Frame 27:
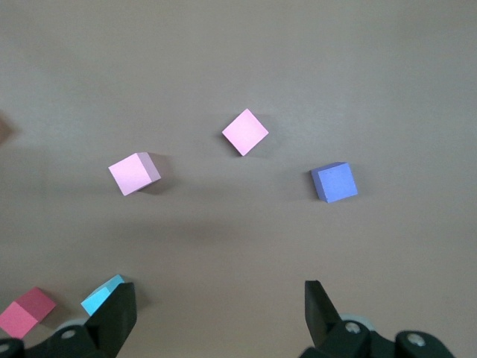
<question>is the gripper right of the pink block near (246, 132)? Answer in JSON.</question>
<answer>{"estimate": false}</answer>
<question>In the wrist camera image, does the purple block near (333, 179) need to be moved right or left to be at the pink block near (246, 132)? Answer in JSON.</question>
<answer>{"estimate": "left"}</answer>
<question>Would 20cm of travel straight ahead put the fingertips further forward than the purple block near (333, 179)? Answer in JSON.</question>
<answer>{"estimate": false}</answer>
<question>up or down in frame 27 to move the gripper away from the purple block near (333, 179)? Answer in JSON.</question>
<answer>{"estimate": "down"}</answer>
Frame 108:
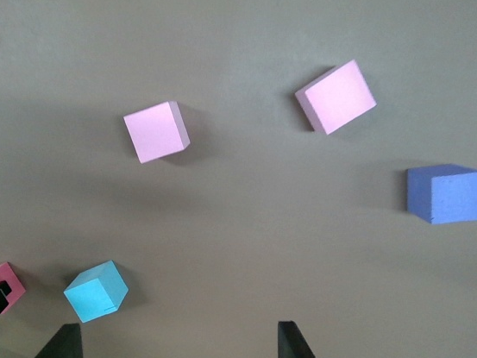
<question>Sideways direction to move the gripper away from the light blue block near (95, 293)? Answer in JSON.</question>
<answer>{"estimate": "right"}</answer>
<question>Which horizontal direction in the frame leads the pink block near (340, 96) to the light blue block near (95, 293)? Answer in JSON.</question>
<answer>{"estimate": "left"}</answer>
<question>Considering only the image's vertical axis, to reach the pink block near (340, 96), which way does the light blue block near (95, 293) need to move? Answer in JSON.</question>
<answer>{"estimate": "up"}</answer>
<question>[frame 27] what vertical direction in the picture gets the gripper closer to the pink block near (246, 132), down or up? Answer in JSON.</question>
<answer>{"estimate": "up"}</answer>
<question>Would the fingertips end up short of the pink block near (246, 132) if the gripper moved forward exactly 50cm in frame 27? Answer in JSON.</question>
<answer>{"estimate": false}</answer>
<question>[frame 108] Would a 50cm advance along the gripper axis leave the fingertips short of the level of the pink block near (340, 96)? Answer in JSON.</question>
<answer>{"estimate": false}</answer>
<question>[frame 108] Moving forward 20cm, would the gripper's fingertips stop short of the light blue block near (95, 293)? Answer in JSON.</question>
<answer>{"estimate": true}</answer>
